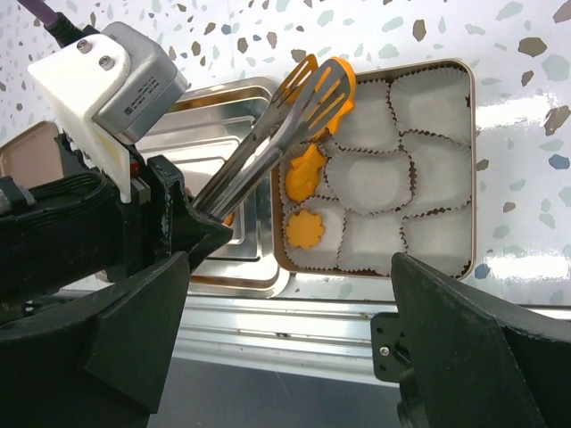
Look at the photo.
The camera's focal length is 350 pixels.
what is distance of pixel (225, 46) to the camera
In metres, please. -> 0.432 m
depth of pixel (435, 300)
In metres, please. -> 0.102 m
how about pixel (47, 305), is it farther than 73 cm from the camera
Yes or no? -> no
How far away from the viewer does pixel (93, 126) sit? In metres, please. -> 0.146 m
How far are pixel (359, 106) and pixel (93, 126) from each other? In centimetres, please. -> 26.5 cm
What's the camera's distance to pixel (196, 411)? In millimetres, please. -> 478 mm
